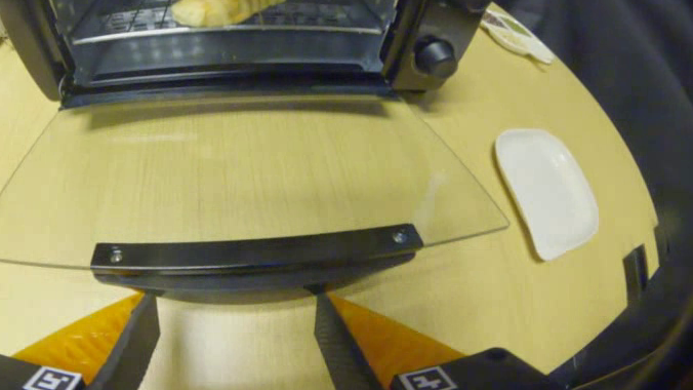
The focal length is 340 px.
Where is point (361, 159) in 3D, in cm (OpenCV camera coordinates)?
(1.1, -2.9, 24.4)

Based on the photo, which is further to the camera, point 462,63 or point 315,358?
point 462,63

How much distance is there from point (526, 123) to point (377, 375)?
34.8cm

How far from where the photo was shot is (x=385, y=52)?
236mm

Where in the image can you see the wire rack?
(157, 12)

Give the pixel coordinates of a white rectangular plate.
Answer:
(545, 190)

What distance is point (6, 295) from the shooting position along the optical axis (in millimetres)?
120

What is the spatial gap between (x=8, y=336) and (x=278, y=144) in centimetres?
24.4

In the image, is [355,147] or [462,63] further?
[462,63]

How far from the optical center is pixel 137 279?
0.383ft

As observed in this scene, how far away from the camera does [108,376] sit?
2.51 inches

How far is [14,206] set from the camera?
14.8 centimetres

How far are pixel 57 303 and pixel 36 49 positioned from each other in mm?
192

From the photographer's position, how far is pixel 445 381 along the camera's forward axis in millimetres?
77

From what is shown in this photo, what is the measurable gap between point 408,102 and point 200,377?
0.948 feet

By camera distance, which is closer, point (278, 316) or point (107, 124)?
point (278, 316)

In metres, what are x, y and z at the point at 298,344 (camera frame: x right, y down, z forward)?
(-0.021, 0.095, 0.169)

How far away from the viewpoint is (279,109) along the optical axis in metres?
0.25

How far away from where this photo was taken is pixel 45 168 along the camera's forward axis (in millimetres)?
170
